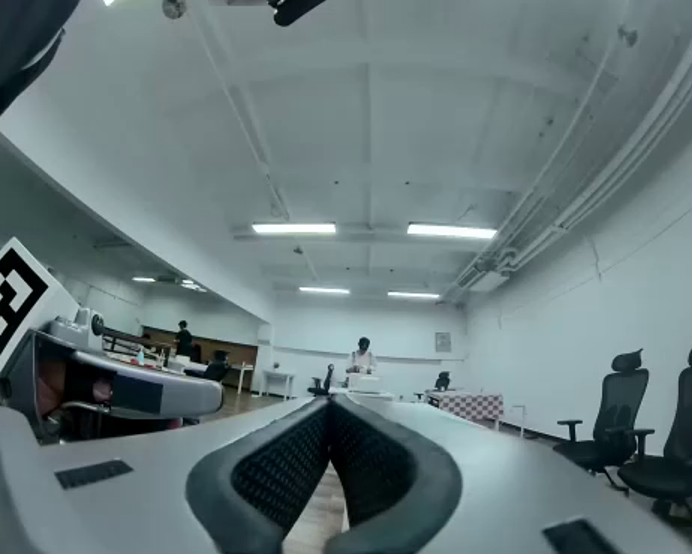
Q1. For this image, determine the depth of the spot at pixel (325, 135). [feet]
A1. approximately 8.4 ft

Q2. checking depth order, the spot at pixel (225, 135) or the spot at pixel (400, 180) nearer the camera?
A2. the spot at pixel (225, 135)

Q3. Check if the spot at pixel (387, 288) is closer to camera than the spot at pixel (190, 117). Reply YES or NO.
A3. NO

